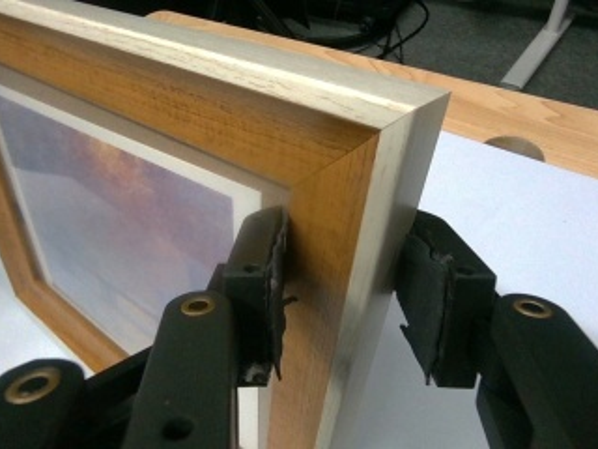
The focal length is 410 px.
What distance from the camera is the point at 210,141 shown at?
0.10m

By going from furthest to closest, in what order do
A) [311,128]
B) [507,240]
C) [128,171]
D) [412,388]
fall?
1. [507,240]
2. [412,388]
3. [128,171]
4. [311,128]

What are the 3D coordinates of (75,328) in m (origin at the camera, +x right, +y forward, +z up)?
(-0.136, 0.246, -0.063)

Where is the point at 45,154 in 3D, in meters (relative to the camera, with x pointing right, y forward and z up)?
(-0.119, 0.189, 0.033)

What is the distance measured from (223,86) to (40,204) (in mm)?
175

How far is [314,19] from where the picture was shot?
160.4cm

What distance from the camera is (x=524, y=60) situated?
1.30 m

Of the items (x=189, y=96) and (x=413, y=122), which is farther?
(x=189, y=96)

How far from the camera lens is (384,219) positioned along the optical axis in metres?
0.08

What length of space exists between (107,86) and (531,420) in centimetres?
13.6

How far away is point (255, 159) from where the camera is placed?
0.10 meters

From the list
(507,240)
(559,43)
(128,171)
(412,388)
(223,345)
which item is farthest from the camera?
(559,43)

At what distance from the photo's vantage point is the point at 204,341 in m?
0.06

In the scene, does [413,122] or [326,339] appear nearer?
[413,122]

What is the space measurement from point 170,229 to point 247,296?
8.6 centimetres

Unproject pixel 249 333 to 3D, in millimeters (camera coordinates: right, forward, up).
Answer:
(-9, 73, -20)

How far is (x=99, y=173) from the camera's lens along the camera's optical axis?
0.553 ft

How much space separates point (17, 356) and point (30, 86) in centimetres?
18.8

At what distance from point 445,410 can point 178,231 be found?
163mm

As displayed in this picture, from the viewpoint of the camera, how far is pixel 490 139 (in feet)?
1.13

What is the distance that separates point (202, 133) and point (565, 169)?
0.940 feet

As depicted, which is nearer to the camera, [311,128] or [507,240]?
[311,128]

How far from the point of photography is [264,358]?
0.246ft
